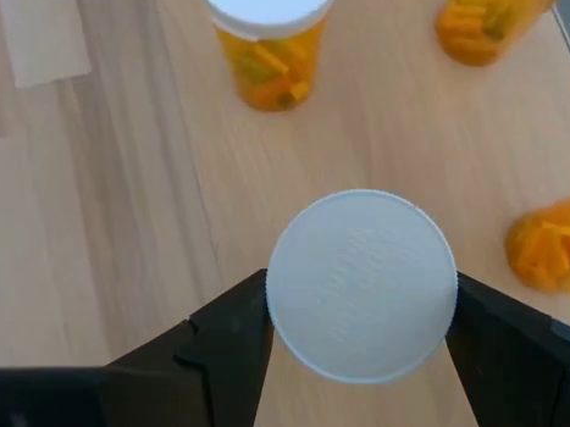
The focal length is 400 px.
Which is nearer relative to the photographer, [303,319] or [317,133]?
[303,319]

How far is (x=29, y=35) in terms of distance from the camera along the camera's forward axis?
0.801 feet

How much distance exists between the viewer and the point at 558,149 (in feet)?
0.605

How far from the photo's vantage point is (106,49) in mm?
242

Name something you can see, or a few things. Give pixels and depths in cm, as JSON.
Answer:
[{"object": "shelf board", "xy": [120, 177], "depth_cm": 22.7}]

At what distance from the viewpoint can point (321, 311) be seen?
0.304 feet

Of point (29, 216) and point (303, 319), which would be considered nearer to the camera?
point (303, 319)

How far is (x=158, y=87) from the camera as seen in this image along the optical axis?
23.7 cm

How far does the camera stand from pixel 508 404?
0.069 m

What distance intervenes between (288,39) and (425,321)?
9.6 centimetres

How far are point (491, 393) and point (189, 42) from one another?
18.9 centimetres

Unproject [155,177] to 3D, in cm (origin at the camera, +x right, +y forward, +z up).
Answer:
(-7.1, 22.7, 2.0)

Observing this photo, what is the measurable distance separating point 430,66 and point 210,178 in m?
0.122

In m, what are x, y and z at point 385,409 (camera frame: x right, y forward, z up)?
(0.042, 0.162, -0.083)

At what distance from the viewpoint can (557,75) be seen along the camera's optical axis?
0.191 metres

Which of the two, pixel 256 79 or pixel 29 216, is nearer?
pixel 256 79

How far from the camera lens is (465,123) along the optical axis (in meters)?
0.187

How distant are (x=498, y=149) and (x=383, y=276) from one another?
0.131 metres
